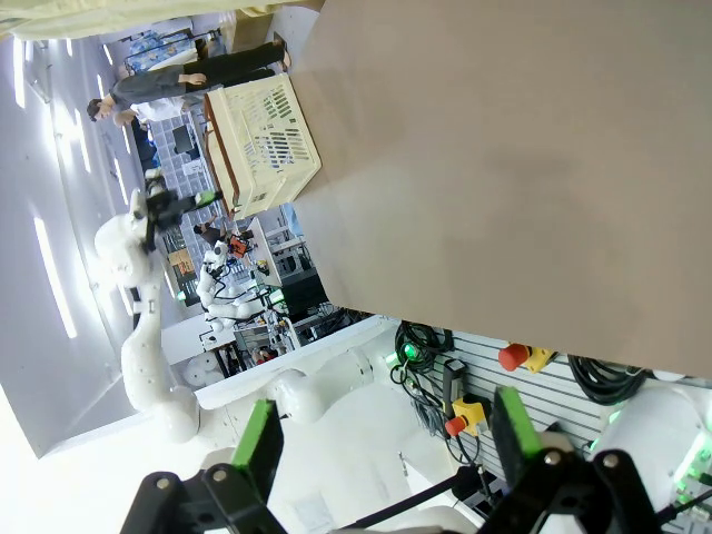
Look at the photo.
Given point (x=544, y=379) and point (x=396, y=422), the farther one from the lens is point (x=396, y=422).
Point (x=20, y=210) has a depth from the camera of 6.4 feet.
From the viewpoint of this photo, point (x=190, y=330) is 12.9 feet away.
Comparing point (x=381, y=442) and point (x=388, y=342), the smaller distance from the camera belongs to point (x=388, y=342).
